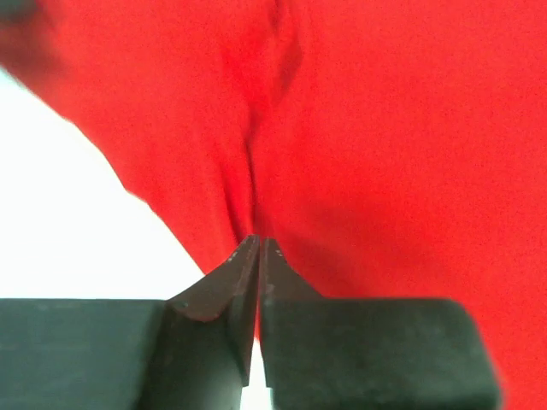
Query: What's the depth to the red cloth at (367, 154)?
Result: From the lens, the red cloth at (367, 154) is about 19.7 cm away.
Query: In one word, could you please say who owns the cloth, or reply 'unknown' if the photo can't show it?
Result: Unknown
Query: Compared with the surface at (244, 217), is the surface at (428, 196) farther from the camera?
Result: No
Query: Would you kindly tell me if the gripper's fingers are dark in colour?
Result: Yes, they are.
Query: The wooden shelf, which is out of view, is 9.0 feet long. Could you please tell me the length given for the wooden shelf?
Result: 9.0 feet
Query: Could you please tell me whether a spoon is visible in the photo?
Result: No, there isn't.
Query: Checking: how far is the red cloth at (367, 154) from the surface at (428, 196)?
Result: The direct distance between the red cloth at (367, 154) and the surface at (428, 196) works out to 4.3 cm.
